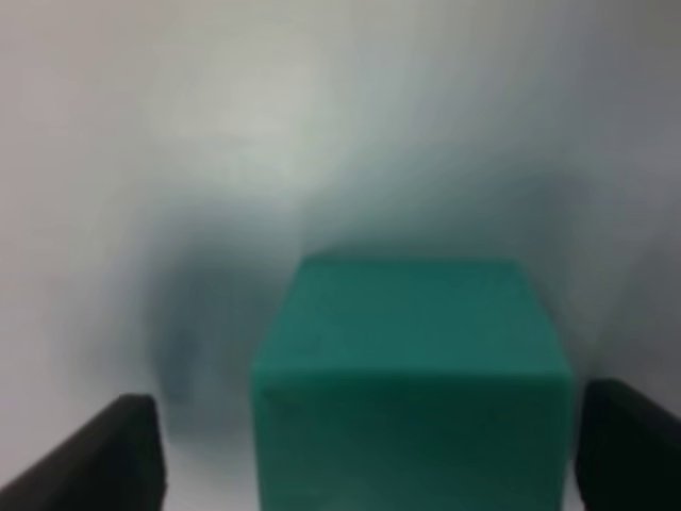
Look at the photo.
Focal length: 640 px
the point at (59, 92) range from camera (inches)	4.7
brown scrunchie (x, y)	Not in the image
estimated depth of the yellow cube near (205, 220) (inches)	Not in this picture
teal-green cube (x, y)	(410, 373)
